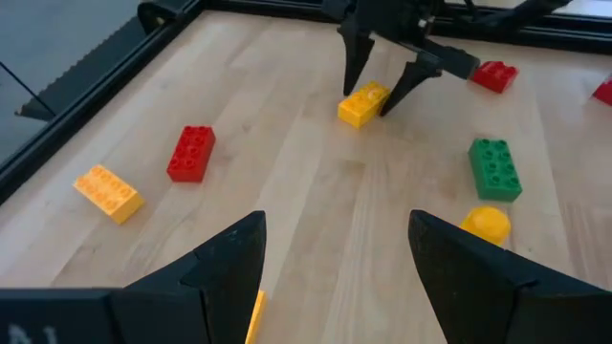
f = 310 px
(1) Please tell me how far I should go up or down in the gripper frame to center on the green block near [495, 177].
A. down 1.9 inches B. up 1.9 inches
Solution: A.
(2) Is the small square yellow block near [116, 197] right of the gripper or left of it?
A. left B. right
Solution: A.
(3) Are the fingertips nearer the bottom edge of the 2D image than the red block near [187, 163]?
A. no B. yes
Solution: B.
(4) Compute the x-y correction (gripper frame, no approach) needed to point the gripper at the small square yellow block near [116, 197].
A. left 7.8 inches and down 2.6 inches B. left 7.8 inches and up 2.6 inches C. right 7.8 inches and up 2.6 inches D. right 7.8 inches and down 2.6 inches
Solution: A.
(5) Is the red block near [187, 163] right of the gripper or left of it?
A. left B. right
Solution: A.
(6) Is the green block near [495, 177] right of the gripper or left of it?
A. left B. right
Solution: B.
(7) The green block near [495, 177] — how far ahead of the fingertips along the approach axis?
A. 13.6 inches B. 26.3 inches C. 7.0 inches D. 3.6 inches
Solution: C.
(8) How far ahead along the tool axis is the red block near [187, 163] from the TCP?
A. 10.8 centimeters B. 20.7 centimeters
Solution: B.
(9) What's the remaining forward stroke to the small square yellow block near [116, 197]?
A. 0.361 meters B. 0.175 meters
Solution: B.
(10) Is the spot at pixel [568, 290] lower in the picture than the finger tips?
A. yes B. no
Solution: A.
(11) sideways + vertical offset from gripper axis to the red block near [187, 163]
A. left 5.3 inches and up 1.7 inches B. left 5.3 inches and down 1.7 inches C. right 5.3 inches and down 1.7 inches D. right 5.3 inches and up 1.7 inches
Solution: B.
